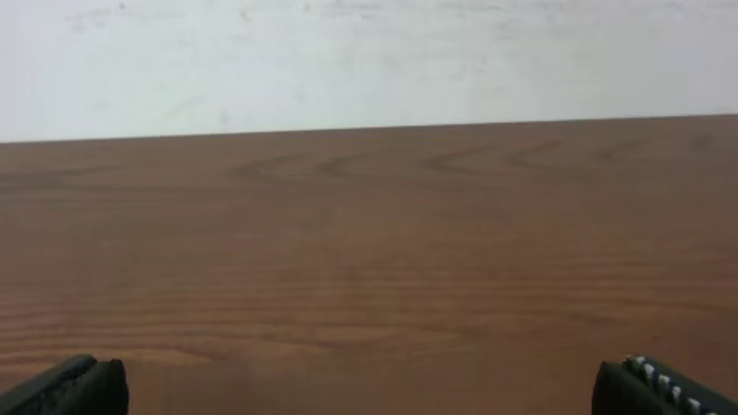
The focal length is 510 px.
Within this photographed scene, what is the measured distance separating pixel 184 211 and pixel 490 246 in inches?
10.63

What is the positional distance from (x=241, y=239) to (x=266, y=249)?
2.7cm

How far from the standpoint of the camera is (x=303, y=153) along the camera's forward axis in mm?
564

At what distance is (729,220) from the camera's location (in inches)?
18.29

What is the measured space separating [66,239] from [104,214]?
0.042 metres

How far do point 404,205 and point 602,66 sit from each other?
347mm

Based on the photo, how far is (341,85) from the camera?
1.957ft

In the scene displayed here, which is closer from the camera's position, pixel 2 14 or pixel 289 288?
pixel 289 288

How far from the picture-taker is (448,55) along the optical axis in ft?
1.961

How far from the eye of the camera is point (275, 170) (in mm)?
526

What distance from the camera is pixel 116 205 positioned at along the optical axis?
0.465 meters

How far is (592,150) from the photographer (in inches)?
23.17

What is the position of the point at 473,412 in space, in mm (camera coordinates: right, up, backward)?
(58, -115, -286)

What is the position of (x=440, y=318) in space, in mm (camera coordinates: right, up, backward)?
(49, -75, -349)

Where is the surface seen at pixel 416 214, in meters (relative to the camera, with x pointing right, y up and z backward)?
(0.043, -0.006, -0.461)

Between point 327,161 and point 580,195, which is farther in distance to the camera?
point 327,161

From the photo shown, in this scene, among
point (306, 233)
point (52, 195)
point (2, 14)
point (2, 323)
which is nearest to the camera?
point (2, 323)

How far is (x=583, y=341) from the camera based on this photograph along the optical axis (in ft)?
1.095

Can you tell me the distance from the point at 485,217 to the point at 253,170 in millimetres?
238

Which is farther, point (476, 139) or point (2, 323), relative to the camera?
point (476, 139)

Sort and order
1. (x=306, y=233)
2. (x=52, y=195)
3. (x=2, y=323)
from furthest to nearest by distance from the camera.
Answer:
(x=52, y=195)
(x=306, y=233)
(x=2, y=323)

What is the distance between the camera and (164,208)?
0.462m

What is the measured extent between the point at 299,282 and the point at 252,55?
301 millimetres
